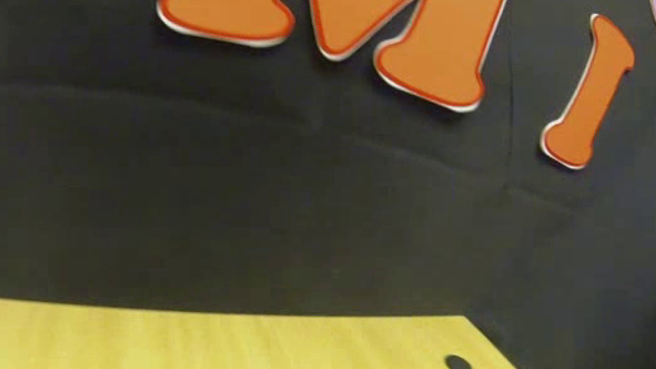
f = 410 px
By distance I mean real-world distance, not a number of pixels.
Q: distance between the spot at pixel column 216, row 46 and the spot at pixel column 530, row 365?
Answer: 86.0 centimeters or so.
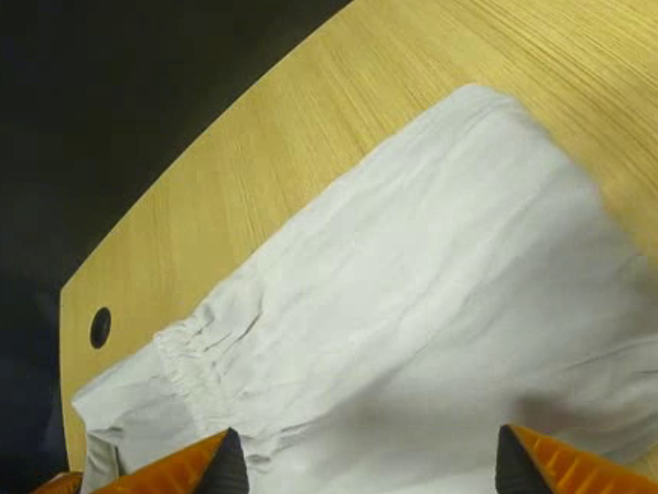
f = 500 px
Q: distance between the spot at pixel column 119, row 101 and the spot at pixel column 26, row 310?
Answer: 44.4 centimeters or so.
